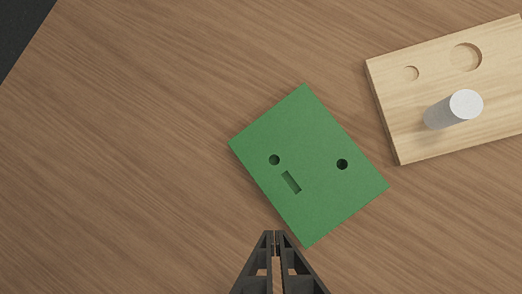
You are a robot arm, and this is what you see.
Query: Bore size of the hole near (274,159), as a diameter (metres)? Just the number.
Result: 0.01
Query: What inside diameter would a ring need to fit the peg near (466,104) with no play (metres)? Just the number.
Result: 0.02
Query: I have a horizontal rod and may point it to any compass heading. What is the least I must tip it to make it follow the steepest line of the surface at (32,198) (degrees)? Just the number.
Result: 0
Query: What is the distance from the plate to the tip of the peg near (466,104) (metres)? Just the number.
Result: 0.05
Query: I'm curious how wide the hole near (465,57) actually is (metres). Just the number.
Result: 0.03
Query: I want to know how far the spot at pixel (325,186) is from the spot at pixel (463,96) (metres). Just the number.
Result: 0.13
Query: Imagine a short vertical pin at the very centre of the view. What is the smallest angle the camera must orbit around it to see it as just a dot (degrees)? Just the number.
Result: 10
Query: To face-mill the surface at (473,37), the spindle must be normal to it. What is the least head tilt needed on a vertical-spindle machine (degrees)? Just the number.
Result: 0
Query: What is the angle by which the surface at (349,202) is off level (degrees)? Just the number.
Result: 0
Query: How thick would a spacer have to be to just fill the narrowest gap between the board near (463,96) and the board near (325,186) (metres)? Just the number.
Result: 0.02
